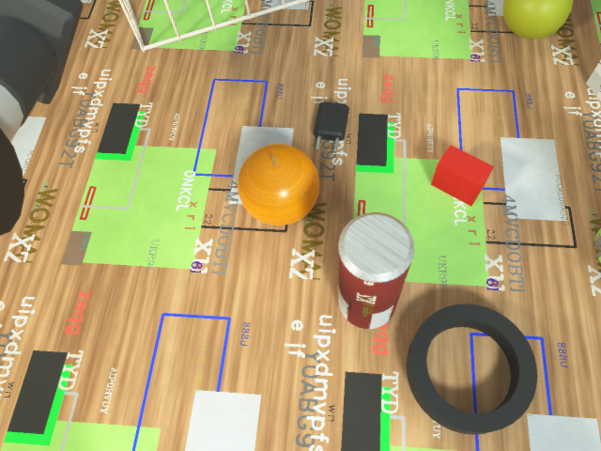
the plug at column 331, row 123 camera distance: 21.3 inches
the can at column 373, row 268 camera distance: 13.3 inches
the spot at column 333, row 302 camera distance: 18.5 inches
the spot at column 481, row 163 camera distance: 18.8 inches
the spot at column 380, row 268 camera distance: 13.3 inches
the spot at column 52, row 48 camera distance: 14.6 inches
